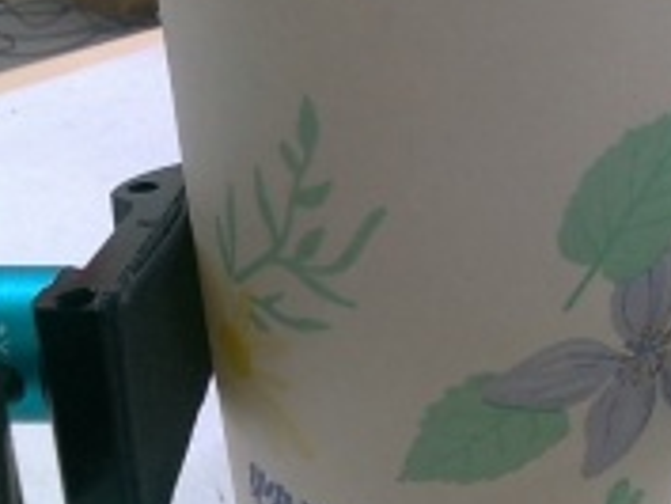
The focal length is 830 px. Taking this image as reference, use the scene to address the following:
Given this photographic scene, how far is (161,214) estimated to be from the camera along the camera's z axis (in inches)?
3.52

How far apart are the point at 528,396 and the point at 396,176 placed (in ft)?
0.076

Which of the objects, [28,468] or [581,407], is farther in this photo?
[28,468]

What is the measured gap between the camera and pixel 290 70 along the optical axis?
63 millimetres

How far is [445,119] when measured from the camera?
60mm

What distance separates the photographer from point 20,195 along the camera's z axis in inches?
14.35

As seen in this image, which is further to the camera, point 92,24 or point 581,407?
point 92,24

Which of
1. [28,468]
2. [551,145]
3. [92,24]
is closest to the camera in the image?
[551,145]

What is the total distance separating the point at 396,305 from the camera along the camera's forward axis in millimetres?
68

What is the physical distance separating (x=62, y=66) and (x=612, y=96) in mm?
489

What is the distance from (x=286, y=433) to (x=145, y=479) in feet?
0.046

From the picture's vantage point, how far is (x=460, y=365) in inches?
2.72

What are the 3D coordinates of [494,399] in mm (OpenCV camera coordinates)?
(14, 13, 71)

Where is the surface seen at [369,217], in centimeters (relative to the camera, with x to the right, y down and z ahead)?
(0.3, -0.3, 6.5)

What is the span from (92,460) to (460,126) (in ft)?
0.150

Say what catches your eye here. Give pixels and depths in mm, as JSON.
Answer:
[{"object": "flower-printed cup", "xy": [464, 233], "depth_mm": 64}]

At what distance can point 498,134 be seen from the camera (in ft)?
0.198

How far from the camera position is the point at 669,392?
0.077 metres
